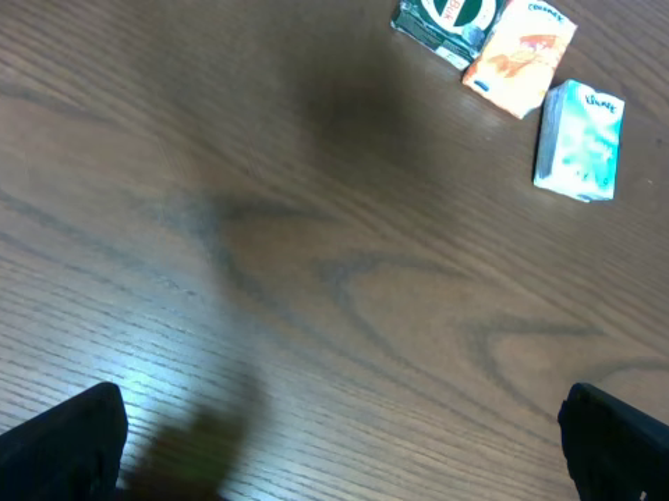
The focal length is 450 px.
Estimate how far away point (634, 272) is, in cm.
34.8
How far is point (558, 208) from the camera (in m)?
0.33
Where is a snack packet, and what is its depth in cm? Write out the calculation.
Location: (576, 167)
Edges: (572, 196), (586, 85)
Apparent size = sqrt((586 - 572)**2 + (196 - 85)**2) = 112 px
Physical size ~ 7.8 cm
Distance = focal length * physical size / apparent size = 450 * 7.8 / 112 = 31.3 cm
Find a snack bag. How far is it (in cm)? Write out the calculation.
Location: (510, 71)
Edges: (491, 36), (553, 73)
Apparent size = sqrt((553 - 491)**2 + (73 - 36)**2) = 72 px
Physical size ~ 5.0 cm
Distance = focal length * physical size / apparent size = 450 * 5.0 / 72 = 31.2 cm
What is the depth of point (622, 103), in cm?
31.8
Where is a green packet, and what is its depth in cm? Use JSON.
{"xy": [449, 25], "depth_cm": 29.2}
